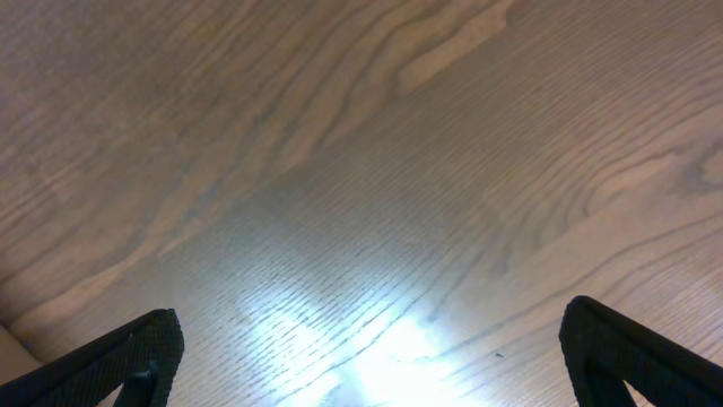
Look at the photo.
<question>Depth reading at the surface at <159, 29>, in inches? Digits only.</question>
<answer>9.9</answer>
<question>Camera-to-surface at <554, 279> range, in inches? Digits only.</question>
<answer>13.1</answer>
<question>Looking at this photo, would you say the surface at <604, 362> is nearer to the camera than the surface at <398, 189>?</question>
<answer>Yes</answer>
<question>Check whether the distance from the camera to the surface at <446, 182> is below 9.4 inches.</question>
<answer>No</answer>
